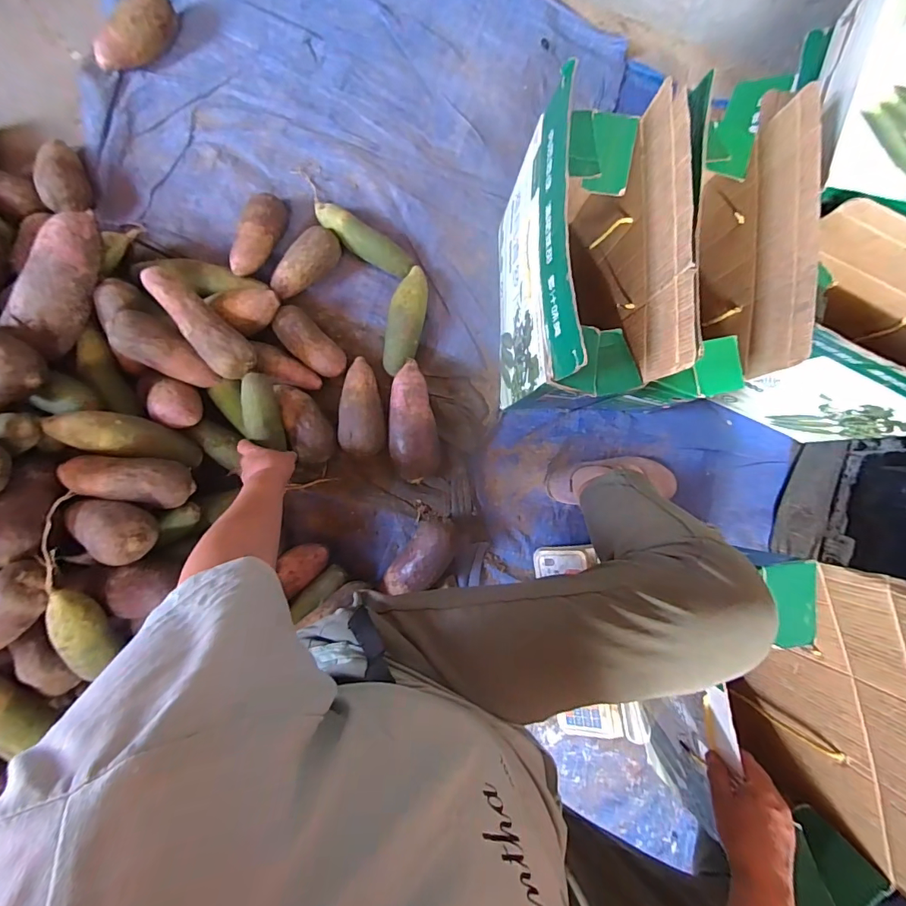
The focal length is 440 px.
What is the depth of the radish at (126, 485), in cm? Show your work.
Endpoints: (57, 467), (196, 489)
Actual size: about 19.1 cm
Apparent size = sqrt((196 - 57)^2 + (489 - 467)^2) = 141 px
Distance = focal length * actual size / apparent size = 440 * 19.1 / 141 = 59.6 cm
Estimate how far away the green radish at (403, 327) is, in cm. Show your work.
Endpoints: (413, 266), (395, 375)
Actual size: about 19.7 cm
Apparent size = sqrt((413 - 395)^2 + (375 - 266)^2) = 110 px
Distance = focal length * actual size / apparent size = 440 * 19.7 / 110 = 78.8 cm
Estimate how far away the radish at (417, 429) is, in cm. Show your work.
Endpoints: (404, 363), (423, 481)
Actual size: about 20.9 cm
Apparent size = sqrt((423 - 404)^2 + (481 - 363)^2) = 120 px
Distance = focal length * actual size / apparent size = 440 * 20.9 / 120 = 76.6 cm
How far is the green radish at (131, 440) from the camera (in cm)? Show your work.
Endpoints: (41, 426), (201, 449)
Actual size: about 23.3 cm
Apparent size = sqrt((201 - 41)^2 + (449 - 426)^2) = 162 px
Distance = focal length * actual size / apparent size = 440 * 23.3 / 162 = 63.3 cm
